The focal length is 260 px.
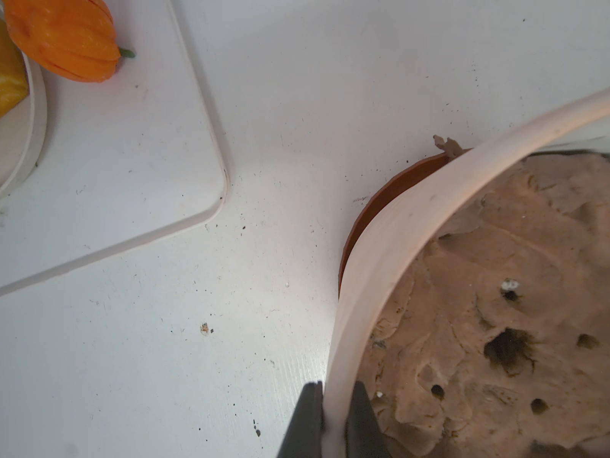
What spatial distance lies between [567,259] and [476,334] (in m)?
0.047

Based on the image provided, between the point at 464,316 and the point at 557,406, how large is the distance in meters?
0.054

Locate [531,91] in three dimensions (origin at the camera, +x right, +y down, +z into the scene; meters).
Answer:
(0.174, -0.099, 0.197)

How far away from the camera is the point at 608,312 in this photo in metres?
0.098

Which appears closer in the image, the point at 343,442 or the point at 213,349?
the point at 343,442

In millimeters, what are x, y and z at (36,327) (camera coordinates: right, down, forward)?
(-260, 89, 248)

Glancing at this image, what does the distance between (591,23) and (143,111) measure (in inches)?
14.05

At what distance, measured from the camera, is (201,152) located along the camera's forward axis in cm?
22.2

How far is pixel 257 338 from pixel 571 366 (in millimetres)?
199

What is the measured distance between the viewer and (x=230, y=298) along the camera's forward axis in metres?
0.225

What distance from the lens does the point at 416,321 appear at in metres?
0.108

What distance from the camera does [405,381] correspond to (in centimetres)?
10.8

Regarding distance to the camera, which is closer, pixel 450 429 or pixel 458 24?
pixel 450 429

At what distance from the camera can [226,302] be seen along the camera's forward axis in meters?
0.225

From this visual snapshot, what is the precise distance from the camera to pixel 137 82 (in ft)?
0.743

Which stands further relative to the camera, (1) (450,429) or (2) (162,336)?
(2) (162,336)

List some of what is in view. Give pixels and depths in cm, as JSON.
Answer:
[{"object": "white board", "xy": [126, 158], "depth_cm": 23.0}]

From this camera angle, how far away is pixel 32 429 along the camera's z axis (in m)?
0.256
